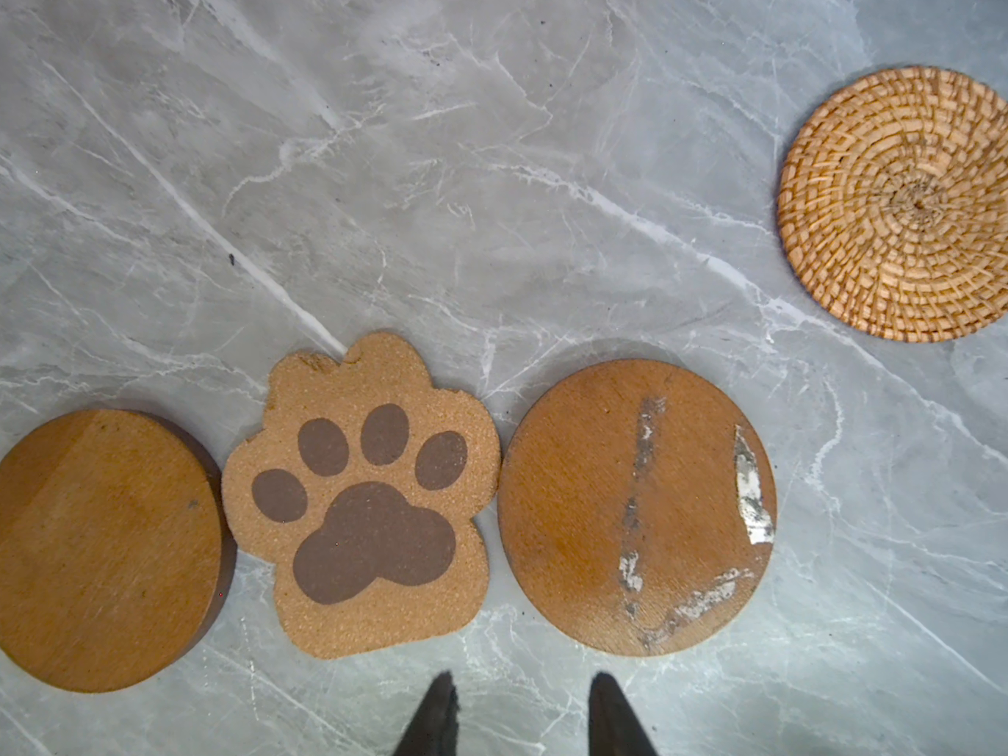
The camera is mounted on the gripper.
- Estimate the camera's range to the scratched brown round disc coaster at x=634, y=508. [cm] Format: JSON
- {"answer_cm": 19.5}
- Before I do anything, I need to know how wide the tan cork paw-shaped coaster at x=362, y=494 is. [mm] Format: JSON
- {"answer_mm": 115}
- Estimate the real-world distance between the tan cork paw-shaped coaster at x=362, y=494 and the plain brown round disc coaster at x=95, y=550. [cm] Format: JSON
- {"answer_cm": 11.3}
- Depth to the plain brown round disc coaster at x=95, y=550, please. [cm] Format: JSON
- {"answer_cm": 20.6}
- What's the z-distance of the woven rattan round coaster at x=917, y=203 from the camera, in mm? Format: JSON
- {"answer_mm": 204}
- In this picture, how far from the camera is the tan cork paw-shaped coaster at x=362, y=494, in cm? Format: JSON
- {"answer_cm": 20.5}
